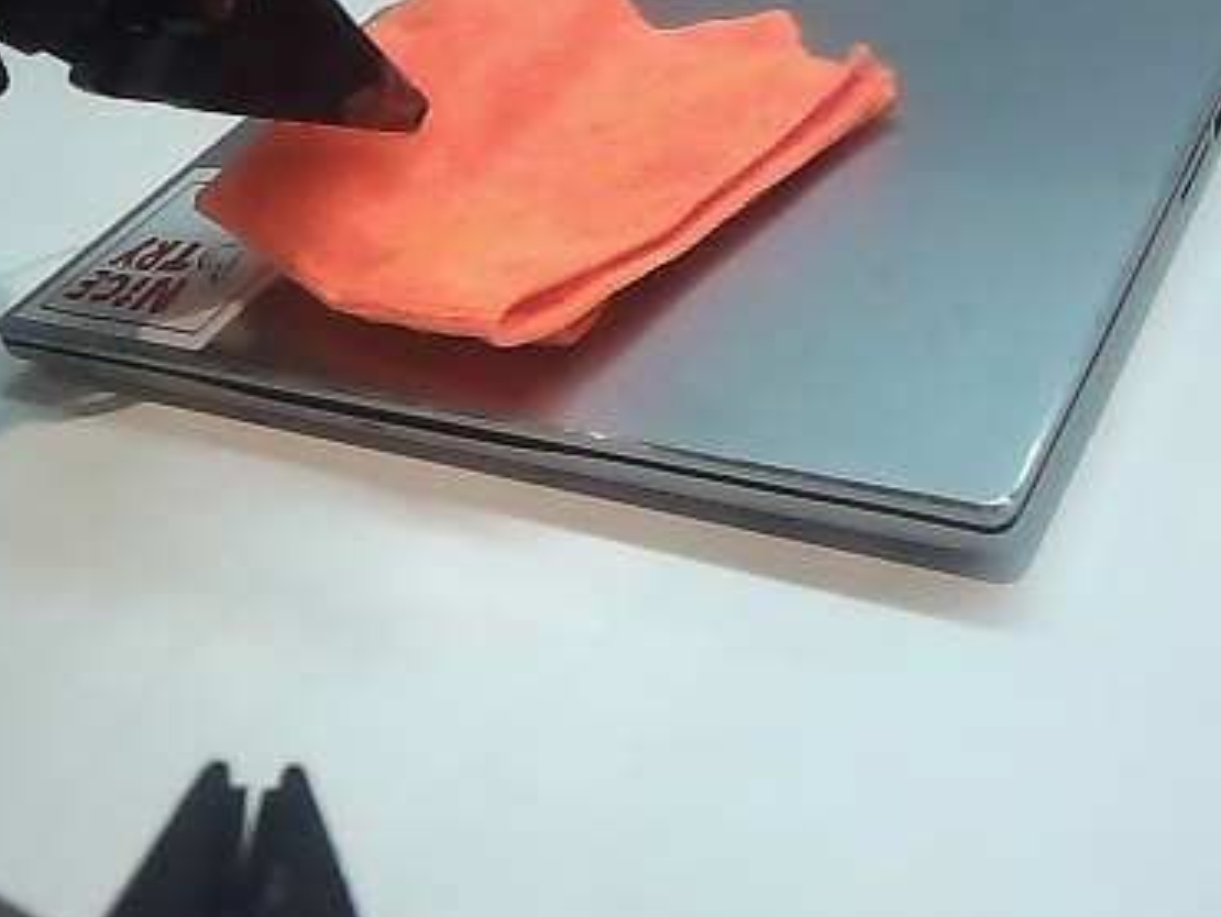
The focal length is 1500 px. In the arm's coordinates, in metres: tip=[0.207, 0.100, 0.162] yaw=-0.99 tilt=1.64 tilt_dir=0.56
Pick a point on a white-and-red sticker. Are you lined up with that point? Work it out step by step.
White-and-red sticker: pixel (166, 268)
Going straight down, the gripper lands: below the image
Error right in the image ≈ -0.115 m
Error up in the image ≈ 0.354 m
Image right, in the arm's axes = (cos(yaw), sin(yaw)) = (cos(-0.99), sin(-0.99)) = (0.549, -0.836)
Image up, in the arm's axes = (-sin(yaw), cos(yaw)) = (0.836, 0.549)
Move = error right × image right + error up × image up = -0.115 × (0.549, -0.836) + 0.354 × (0.836, 0.549) = (0.233, 0.290) m
Target = tip + move = (0.207, 0.100) + (0.233, 0.290) = (0.440, 0.390) m
Distance to move = √(0.233² + 0.290²) = 0.372 m
Lined up (within 0.02 m)? 0.372 ≥ 0.02, so no
